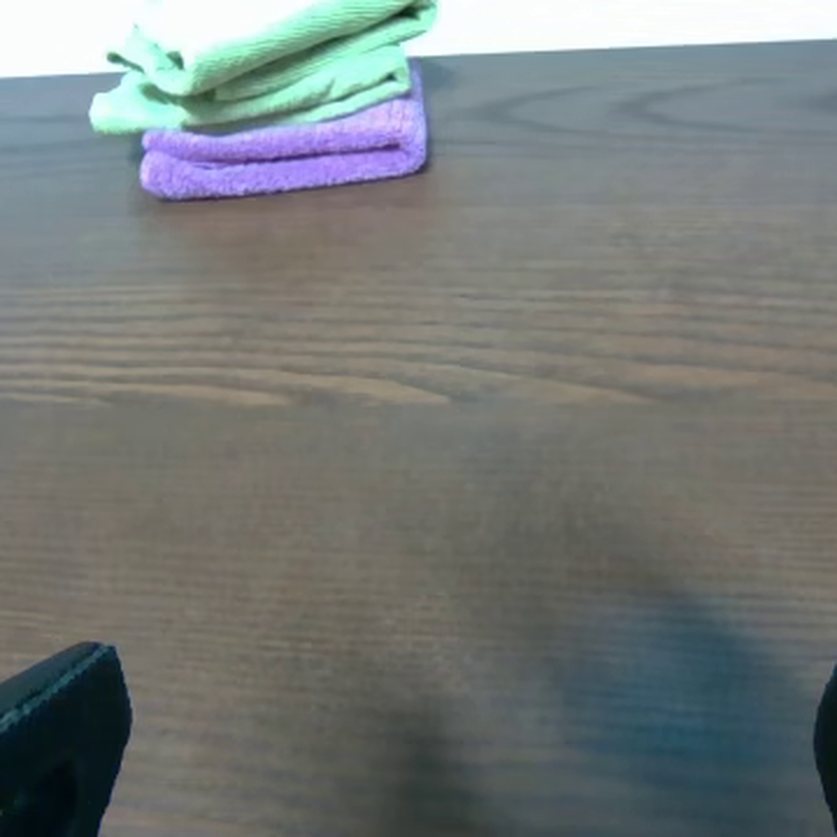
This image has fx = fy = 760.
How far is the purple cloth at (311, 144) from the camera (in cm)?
40.7
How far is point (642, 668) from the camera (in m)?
0.21
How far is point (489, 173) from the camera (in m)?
0.41
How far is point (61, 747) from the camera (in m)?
0.08
